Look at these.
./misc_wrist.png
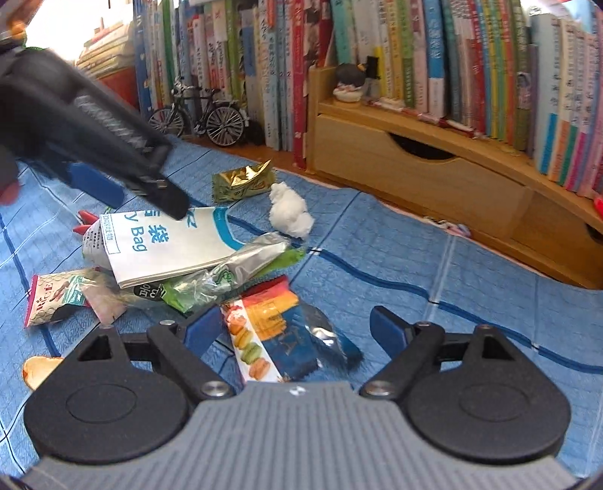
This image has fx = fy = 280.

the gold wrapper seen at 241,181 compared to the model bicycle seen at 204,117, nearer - The gold wrapper
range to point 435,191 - 264 mm
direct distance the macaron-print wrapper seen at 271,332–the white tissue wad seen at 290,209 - 121 mm
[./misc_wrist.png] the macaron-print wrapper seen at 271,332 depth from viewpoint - 154 mm
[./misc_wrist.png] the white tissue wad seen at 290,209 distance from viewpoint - 245 mm
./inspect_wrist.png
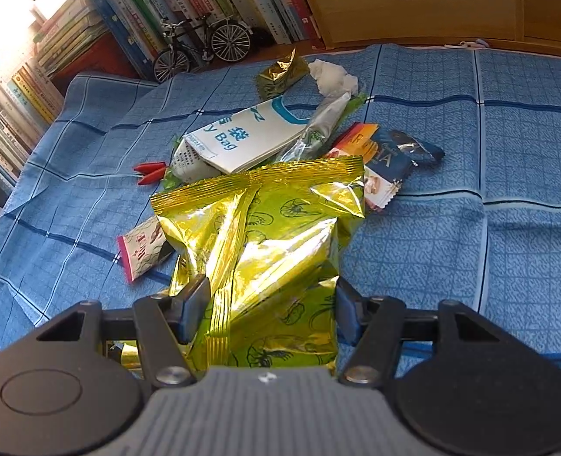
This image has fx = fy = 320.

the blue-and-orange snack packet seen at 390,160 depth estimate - 214 mm
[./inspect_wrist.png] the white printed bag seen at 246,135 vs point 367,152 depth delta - 49 mm
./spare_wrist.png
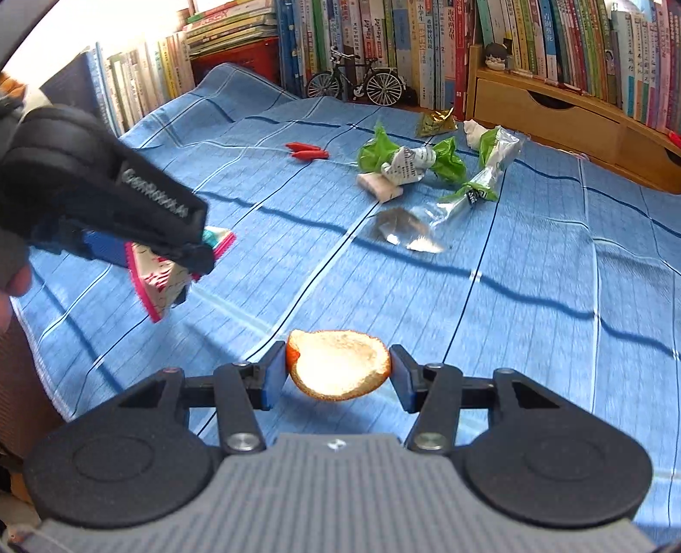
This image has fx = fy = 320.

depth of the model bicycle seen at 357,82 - 504 mm
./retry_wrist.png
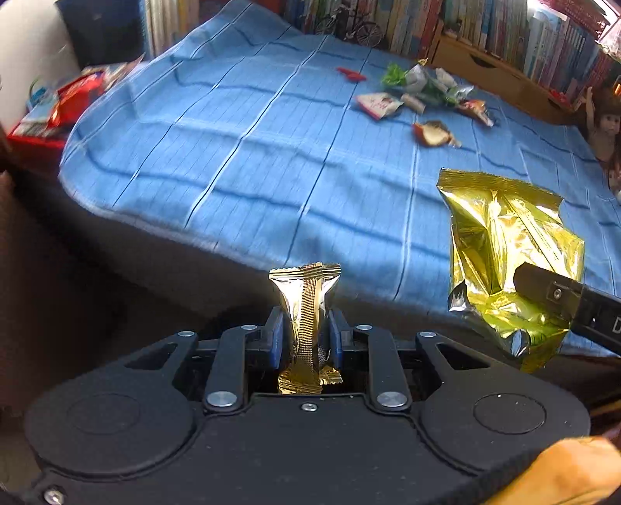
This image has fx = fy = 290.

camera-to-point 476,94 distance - 508 mm
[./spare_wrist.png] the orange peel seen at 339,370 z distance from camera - 115 mm
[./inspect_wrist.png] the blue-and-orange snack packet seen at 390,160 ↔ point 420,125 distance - 65 mm
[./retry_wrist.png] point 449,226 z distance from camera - 306 mm
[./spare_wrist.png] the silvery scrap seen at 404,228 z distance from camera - 260 mm
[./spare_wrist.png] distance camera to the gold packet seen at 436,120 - 380 mm
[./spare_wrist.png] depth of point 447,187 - 309 mm
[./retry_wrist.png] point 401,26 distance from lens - 530 mm
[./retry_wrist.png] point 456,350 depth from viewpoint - 80 mm
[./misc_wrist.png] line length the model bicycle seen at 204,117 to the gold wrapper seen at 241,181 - 201 mm
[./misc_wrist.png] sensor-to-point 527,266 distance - 225 mm
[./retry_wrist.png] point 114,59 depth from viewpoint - 380 mm
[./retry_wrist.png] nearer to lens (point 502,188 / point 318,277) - Point 318,277
